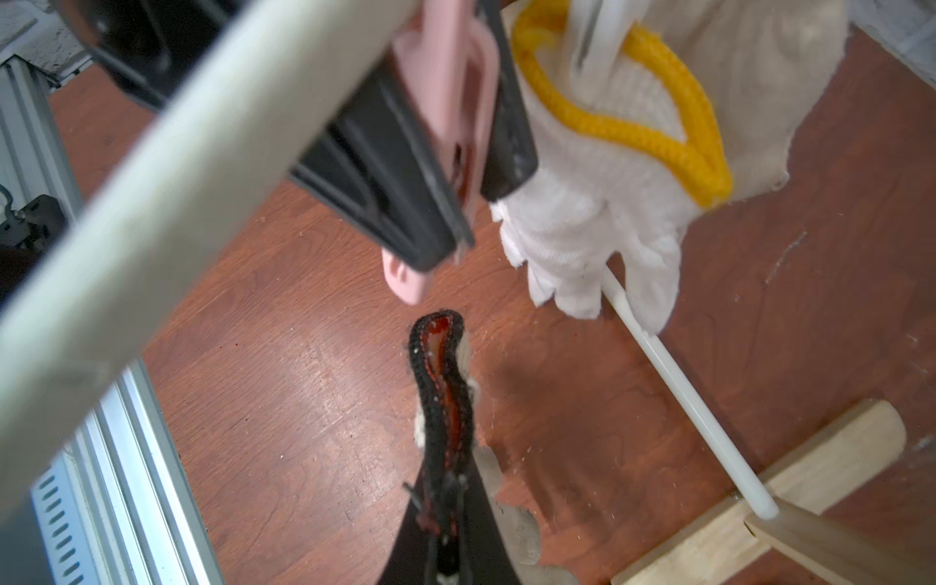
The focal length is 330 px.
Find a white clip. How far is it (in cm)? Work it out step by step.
Location: (599, 23)
Endpoints: (566, 25), (618, 53)
Apparent span = √((618 − 566)² + (53 − 25)²) = 59 px
Physical span ≈ 1.4 cm
Depth = focal length × physical span / apparent span = 330 × 1.4 / 59 = 7.8 cm
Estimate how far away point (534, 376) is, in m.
0.268
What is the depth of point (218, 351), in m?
0.310
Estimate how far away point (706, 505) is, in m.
0.240
